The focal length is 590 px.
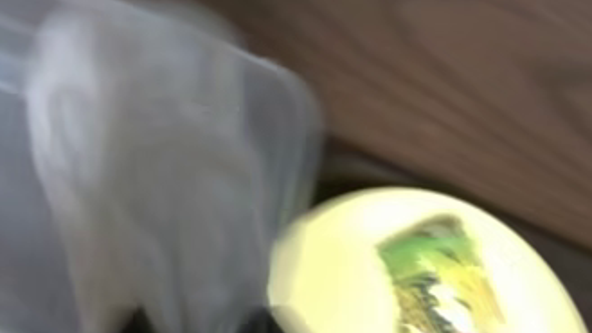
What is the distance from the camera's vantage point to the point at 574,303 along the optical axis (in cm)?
33.4

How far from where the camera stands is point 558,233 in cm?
33.9

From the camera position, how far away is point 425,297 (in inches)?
11.75

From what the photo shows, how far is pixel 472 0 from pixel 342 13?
0.276ft

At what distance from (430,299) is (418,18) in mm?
149

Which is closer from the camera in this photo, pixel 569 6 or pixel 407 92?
pixel 407 92

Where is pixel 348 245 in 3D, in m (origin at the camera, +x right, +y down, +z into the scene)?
(0.023, 0.036, 0.279)

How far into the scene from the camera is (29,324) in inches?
8.83

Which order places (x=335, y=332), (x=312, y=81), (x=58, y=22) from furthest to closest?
(x=312, y=81) > (x=335, y=332) > (x=58, y=22)

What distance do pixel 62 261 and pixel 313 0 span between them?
0.183 meters

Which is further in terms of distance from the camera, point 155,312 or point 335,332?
point 335,332

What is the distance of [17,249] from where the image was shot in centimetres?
22.8

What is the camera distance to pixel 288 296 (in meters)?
0.266

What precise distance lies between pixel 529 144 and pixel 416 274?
10.6cm

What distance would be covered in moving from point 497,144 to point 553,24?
9.1 cm

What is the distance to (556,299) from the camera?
0.989ft

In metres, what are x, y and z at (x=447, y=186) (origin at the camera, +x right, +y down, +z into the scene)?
(0.076, 0.010, 0.318)

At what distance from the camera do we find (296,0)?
0.306 meters

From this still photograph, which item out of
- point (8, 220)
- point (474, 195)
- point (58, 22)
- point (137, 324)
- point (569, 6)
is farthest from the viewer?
point (569, 6)

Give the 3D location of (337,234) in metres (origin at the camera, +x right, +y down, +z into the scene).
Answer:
(0.017, 0.030, 0.273)

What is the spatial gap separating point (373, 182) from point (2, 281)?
0.584 feet

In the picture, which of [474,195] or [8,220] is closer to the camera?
[8,220]

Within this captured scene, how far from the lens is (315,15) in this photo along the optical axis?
30.9 cm
